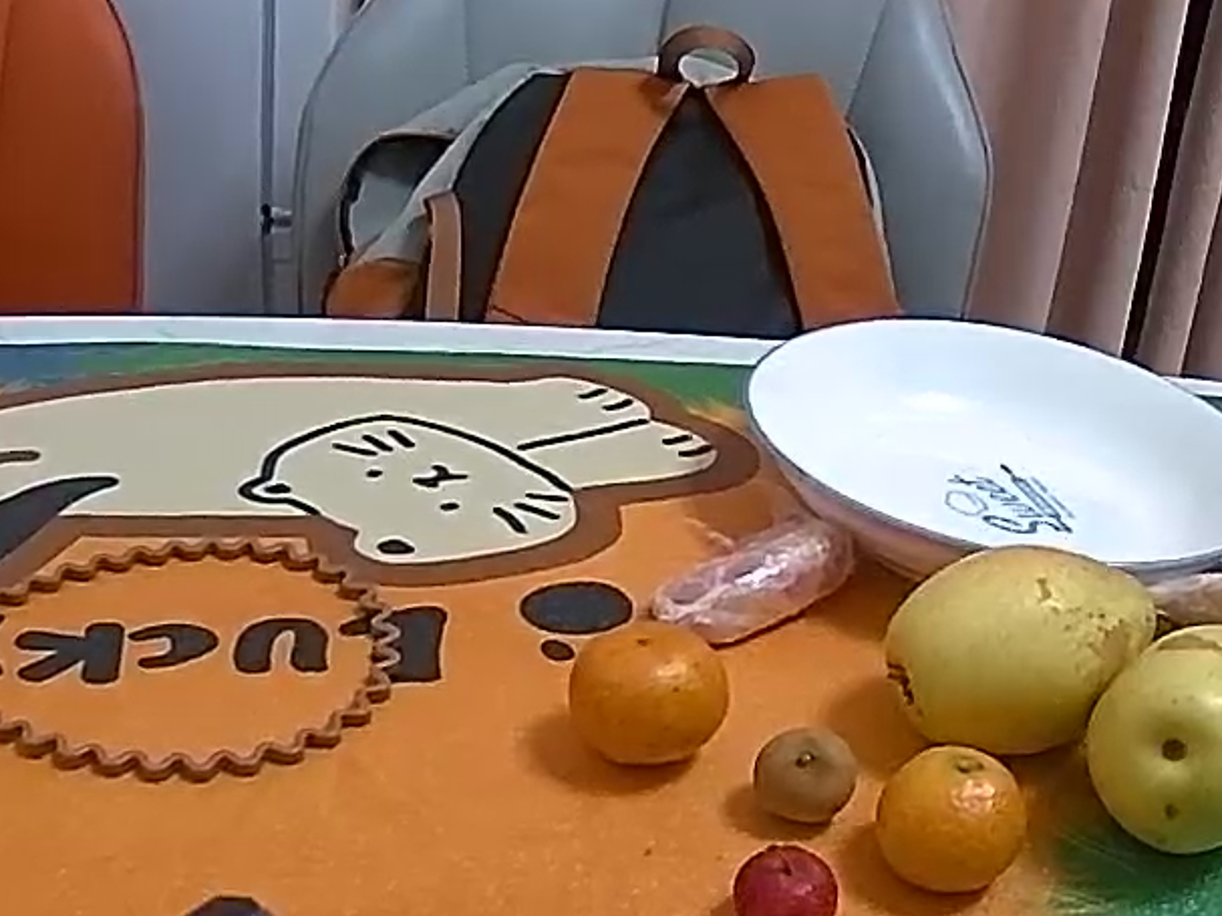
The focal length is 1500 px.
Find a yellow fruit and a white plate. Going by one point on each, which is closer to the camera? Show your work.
Yellow fruit: at (951, 814), depth ≈ 38.0 cm
White plate: at (939, 441), depth ≈ 61.2 cm
Compare the depths: 38.0 < 61.2
Answer: yellow fruit
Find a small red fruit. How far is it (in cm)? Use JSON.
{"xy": [782, 896], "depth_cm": 36.2}
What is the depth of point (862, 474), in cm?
57.7
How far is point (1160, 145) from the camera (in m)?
1.771
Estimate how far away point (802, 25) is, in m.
1.015
